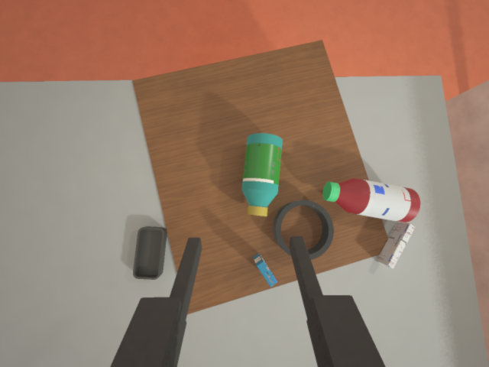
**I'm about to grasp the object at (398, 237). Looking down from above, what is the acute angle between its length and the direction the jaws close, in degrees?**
56

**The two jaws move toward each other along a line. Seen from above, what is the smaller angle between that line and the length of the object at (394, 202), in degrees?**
11

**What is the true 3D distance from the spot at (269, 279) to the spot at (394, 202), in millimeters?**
214

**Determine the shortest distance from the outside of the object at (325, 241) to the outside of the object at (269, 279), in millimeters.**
34

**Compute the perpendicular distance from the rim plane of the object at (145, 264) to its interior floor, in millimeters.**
11

